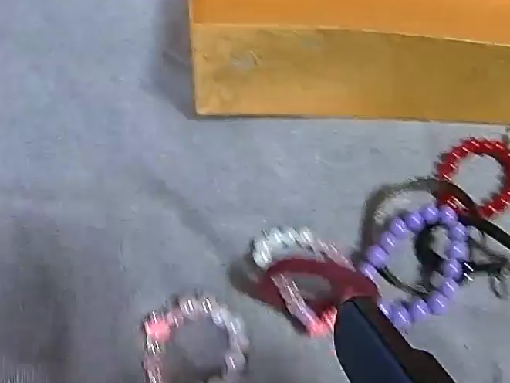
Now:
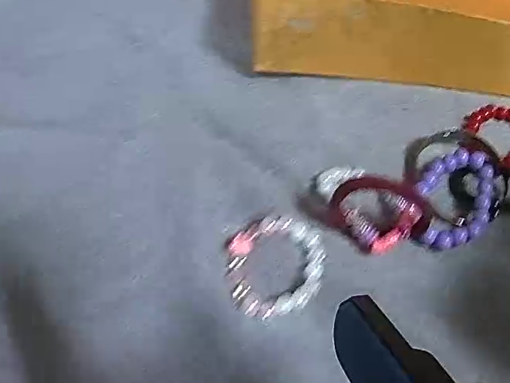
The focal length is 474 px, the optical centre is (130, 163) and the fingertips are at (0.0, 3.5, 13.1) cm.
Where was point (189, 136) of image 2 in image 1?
[120, 196]
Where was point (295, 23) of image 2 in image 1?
[238, 62]
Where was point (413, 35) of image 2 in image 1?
[379, 65]
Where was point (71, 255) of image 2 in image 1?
out of view
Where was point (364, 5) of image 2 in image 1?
[316, 36]
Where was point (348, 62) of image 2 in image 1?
[305, 99]
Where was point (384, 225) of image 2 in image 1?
[326, 300]
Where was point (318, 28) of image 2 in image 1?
[264, 65]
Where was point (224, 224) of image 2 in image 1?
[145, 301]
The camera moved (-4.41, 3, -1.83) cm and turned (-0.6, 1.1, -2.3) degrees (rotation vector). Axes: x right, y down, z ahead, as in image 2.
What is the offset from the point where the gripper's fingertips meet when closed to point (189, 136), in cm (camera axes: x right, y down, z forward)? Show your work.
In image 1: (120, 196)
Lens distortion: small
With the camera's turn undone = (120, 196) rotated by (0.6, -1.1, 2.3) degrees = (110, 190)
Shift in x = 110 − 189 = -79 px
Pixels from centre = 110 − 130 = -20 px
Depth = (focal length × move right − pixels from centre × move ahead) / shift = (474 × (-4.41) − (-20) × (-1.83)) / (-79) = (-2090.34 − 36.6) / (-79) = -2126.94 / (-79) = 26.9 cm
Right of the camera = (x − centre x) × depth / focal length = (189 − 130) × 26.9 / 474 = 3.3 cm
Down from the camera = (y − centre y) × depth / focal length = (136 − 163) × 26.9 / 474 = -1.5 cm
From the fingertips = (right, down, depth) − fingertips = (3.3, -1.5, 26.9) − (0.0, 3.5, 13.1) = (3.3, -5.0, 13.8) cm
Between the fingers? no
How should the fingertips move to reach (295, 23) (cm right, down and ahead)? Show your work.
In image 1: (238, 62)
Lens distortion: too large to triangulate
Depth ≈ 26.5 cm
Right of the camera ≈ 10.0 cm
Down from the camera ≈ -8.5 cm
From the fingertips = (right, down, depth) − fingertips = (10.0, -8.5, 26.5) − (0.0, 3.5, 13.1) = (10.0, -12.0, 13.4) cm
Between the fingers? no
